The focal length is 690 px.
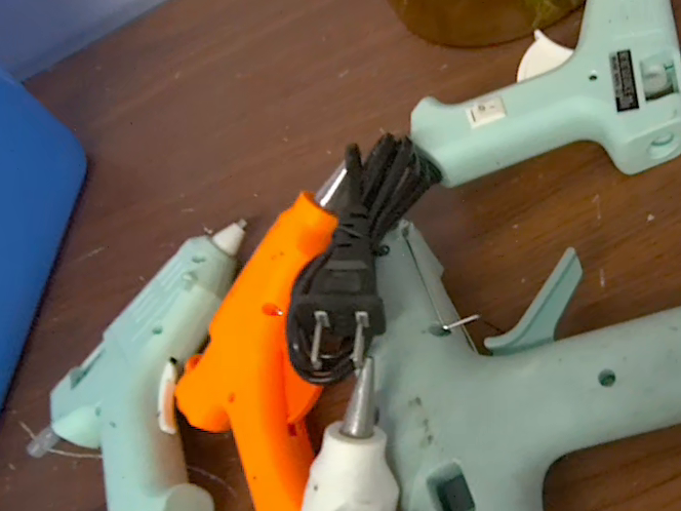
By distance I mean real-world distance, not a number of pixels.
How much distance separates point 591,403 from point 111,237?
11.96 inches

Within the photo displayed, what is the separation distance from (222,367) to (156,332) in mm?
46

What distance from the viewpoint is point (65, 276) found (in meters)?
0.436

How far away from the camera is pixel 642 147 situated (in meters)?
0.256

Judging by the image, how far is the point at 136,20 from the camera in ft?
1.715

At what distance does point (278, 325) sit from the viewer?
0.297 meters

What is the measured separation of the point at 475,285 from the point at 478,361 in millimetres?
60

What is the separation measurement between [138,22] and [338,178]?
287 millimetres

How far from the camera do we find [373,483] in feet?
0.721

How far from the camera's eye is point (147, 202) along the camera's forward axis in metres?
0.430

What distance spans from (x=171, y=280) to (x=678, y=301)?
227 millimetres

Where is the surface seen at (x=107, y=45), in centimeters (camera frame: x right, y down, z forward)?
(-14.6, -12.9, 52.5)

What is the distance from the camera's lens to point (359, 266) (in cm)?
24.4

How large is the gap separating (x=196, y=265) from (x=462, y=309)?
5.02 inches

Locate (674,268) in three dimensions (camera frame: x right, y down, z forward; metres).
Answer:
(0.130, 0.004, 0.247)

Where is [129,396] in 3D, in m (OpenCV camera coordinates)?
(-0.085, 0.058, 0.325)

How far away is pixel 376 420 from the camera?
237mm

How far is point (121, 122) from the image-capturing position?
0.477 metres
